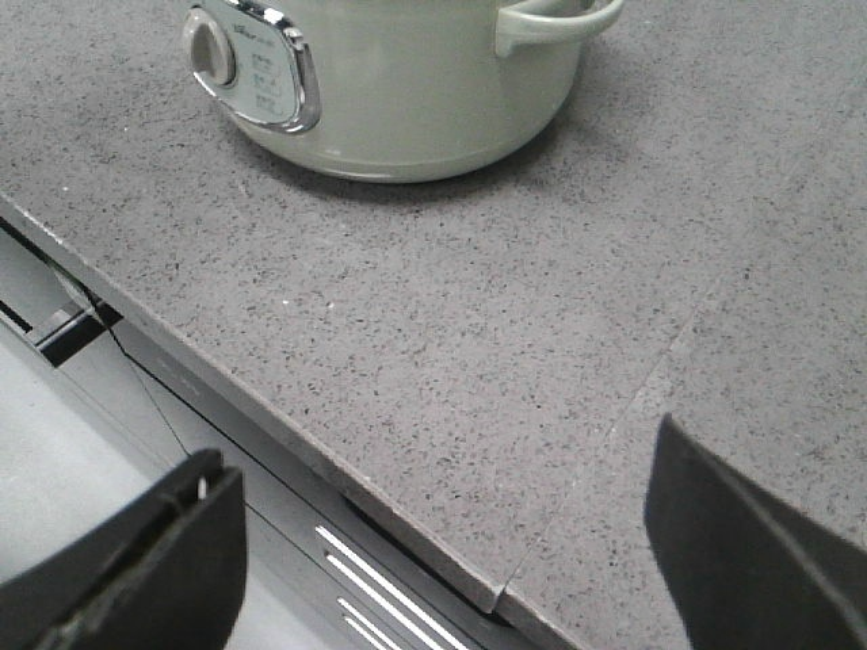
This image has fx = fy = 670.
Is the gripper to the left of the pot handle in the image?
yes
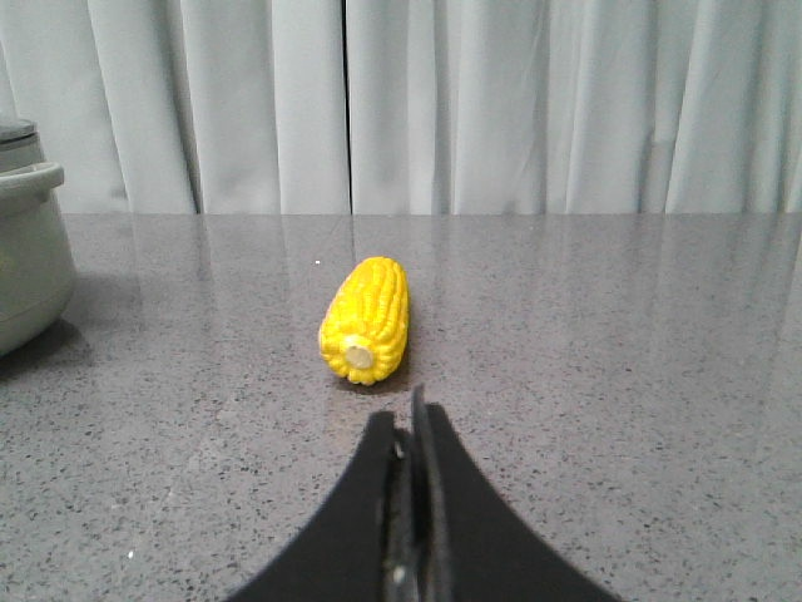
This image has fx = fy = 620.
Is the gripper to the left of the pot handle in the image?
no
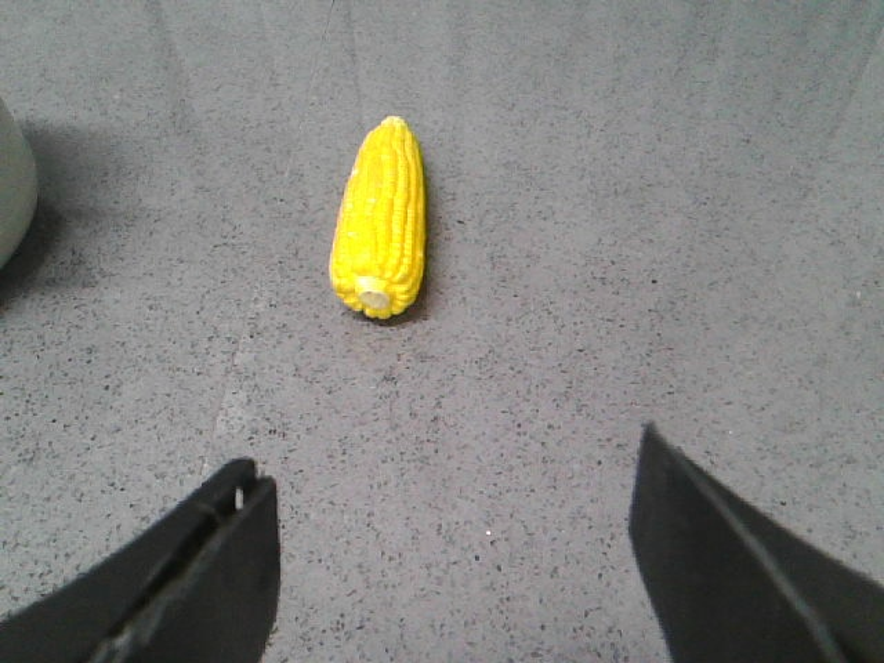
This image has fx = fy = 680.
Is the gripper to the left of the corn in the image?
no
